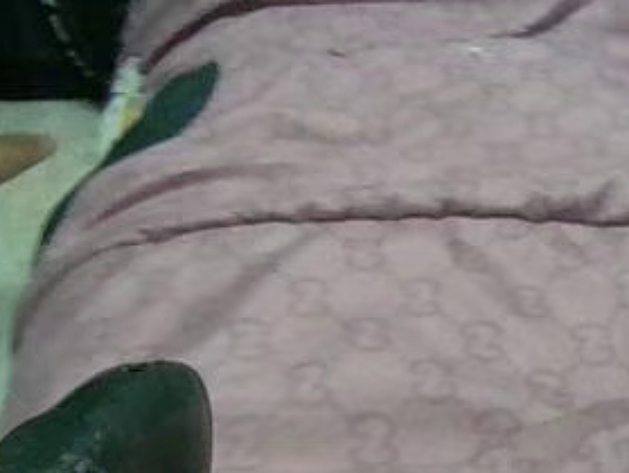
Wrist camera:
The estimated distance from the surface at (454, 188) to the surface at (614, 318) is 7.7 centimeters.
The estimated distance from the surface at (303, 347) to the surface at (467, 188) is 9.1 centimeters.
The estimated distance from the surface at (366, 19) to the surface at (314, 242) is 17.5 centimeters.
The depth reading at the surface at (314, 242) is 30.2 centimeters.
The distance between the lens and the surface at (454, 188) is 31.8 centimeters.
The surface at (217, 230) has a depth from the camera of 31.7 centimeters.
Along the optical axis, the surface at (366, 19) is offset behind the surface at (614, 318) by 17.3 centimeters.
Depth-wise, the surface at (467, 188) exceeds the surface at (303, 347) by 5.3 centimeters.
